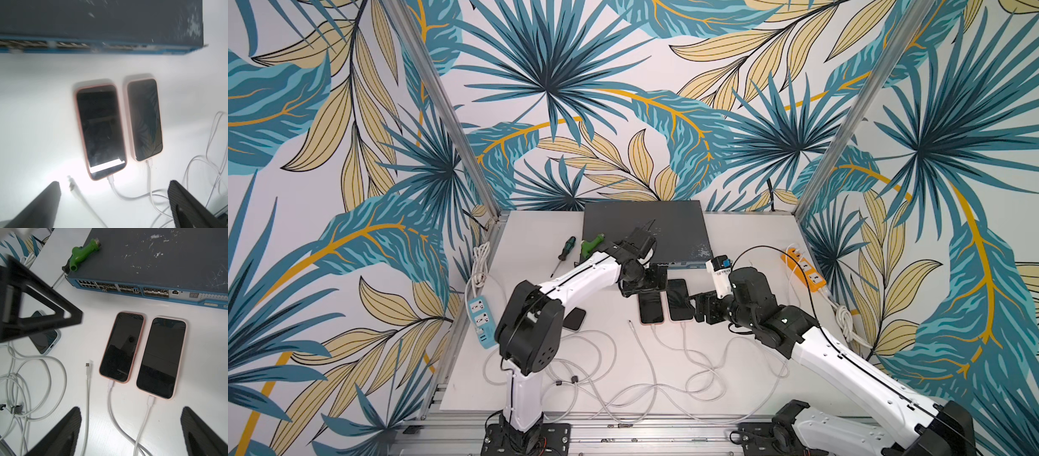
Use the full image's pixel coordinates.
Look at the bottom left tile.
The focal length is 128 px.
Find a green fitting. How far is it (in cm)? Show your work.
Position in the image: (84, 254)
Edges: (69, 264), (96, 239)
Apparent span = sqrt((96 - 69)**2 + (264 - 239)**2) = 37 px
Real span ~ 9.8 cm
Distance = focal length * real span / apparent span = 128 * 9.8 / 37 = 33.9 cm
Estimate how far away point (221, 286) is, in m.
0.226
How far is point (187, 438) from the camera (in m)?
0.086
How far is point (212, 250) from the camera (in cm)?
25.3
